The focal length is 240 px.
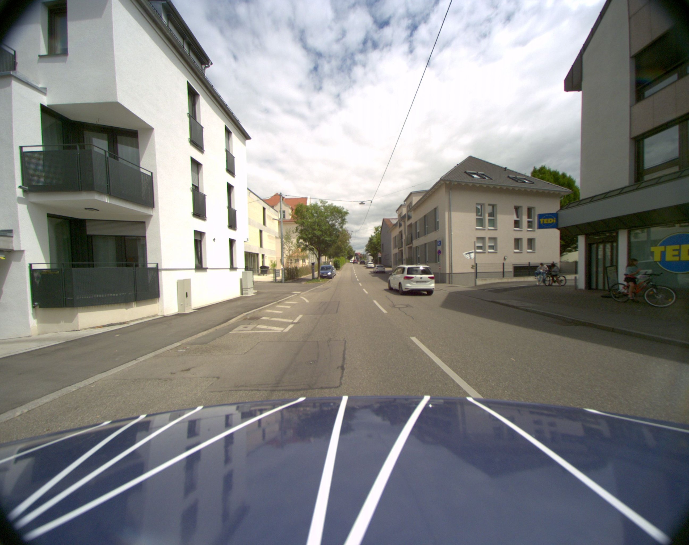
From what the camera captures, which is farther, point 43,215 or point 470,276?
point 470,276

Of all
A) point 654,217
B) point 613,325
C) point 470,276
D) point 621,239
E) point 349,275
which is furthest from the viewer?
point 349,275

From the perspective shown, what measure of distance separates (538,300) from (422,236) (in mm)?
16560

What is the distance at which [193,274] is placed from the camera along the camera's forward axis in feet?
32.1

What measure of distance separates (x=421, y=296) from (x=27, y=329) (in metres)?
14.1

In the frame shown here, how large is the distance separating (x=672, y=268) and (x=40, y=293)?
61.5ft

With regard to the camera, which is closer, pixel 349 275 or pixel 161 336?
pixel 161 336

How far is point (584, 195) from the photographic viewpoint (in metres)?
11.0

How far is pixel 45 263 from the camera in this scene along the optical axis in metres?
6.56

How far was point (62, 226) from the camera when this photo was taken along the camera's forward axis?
7363 millimetres

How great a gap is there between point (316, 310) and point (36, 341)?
306 inches

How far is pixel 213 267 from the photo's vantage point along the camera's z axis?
11.1 metres

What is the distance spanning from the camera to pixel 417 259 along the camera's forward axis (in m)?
28.7

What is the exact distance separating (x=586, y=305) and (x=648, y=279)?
1.75 meters

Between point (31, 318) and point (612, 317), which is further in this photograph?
point (612, 317)

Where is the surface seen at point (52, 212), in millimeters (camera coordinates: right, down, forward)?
(-8160, -1734, 6722)

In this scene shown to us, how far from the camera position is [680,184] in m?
6.98

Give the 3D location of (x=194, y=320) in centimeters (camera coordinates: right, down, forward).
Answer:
(-505, 151, 810)

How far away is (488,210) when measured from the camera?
67.9ft

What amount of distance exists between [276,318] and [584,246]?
546 inches

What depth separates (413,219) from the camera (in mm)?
29763

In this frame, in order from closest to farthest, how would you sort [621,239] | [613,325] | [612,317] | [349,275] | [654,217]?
[613,325], [612,317], [654,217], [621,239], [349,275]

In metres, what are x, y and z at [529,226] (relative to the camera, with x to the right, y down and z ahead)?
(17.26, -4.59, 22.72)
